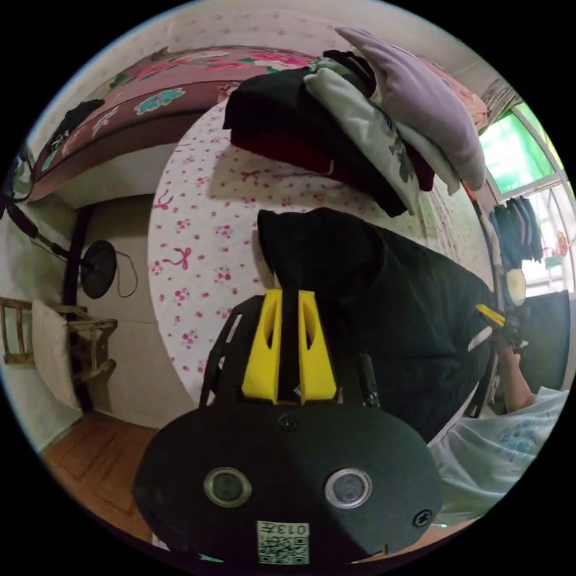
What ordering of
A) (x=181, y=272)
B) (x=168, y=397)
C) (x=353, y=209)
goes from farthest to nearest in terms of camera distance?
1. (x=168, y=397)
2. (x=353, y=209)
3. (x=181, y=272)

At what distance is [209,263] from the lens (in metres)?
0.173

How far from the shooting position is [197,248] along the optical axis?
0.170m

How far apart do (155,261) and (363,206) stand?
12.18 inches

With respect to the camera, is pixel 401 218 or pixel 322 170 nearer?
pixel 322 170

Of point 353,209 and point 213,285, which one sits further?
point 353,209

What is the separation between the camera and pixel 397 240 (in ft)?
0.798

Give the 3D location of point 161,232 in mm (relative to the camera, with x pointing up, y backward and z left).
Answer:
(72, -159, 156)

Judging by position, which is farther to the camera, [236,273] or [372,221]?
[372,221]

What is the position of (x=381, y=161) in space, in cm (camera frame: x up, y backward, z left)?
(16.2, -15.3, -11.2)

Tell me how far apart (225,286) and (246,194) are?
0.121m

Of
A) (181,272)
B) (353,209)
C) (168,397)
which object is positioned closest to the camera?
(181,272)

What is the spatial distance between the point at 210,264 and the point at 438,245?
476 millimetres

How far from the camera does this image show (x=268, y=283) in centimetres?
18.9

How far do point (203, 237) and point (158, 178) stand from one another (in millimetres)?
808

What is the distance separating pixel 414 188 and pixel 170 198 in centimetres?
36.1

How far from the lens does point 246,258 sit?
185 millimetres

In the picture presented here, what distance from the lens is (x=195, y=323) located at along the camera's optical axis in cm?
16.4

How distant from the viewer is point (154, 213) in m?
0.157

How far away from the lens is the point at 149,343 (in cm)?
75.1

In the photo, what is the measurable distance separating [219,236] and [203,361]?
0.465ft

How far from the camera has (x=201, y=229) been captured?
0.173 m

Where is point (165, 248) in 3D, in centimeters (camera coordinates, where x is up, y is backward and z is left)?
(5.1, -16.0, 14.6)
